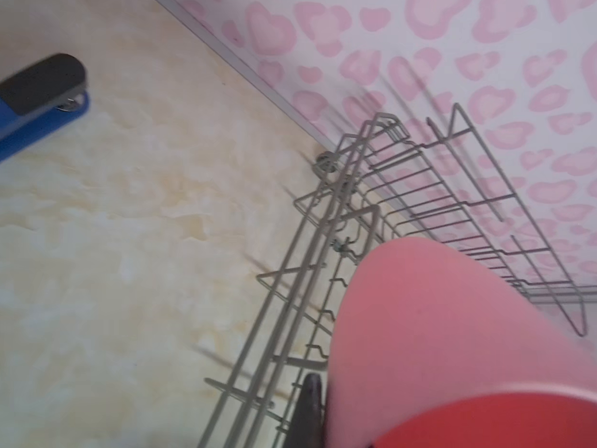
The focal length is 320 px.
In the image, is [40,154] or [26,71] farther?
[40,154]

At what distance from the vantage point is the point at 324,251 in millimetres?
294

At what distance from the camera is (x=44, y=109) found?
0.926ft

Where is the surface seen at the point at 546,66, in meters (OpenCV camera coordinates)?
(0.309, -0.184, 0.368)

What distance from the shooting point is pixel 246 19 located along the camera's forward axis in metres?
0.432

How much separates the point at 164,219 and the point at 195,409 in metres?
0.191

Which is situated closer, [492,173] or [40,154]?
[40,154]

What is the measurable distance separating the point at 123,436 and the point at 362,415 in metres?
0.335

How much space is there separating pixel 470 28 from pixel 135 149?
40.6 cm

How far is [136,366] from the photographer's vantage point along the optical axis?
330 millimetres

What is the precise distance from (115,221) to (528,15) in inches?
19.23

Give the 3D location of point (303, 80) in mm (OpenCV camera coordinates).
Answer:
(9, -207, 487)

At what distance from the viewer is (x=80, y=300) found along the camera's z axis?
31.3cm

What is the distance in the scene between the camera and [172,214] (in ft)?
1.226

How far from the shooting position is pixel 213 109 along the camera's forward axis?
427mm

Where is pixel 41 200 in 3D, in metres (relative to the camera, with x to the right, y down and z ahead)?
(-0.228, -0.021, 0.307)

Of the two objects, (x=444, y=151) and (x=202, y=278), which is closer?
(x=202, y=278)

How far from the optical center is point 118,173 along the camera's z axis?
0.347 meters

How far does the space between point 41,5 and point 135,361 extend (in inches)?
13.39

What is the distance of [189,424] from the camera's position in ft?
1.148

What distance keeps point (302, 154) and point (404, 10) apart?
0.755 ft

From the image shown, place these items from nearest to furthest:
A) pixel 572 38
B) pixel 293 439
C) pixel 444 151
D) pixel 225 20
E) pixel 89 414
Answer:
pixel 293 439, pixel 89 414, pixel 572 38, pixel 225 20, pixel 444 151

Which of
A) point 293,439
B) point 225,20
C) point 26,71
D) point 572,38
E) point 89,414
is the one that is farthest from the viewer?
point 225,20
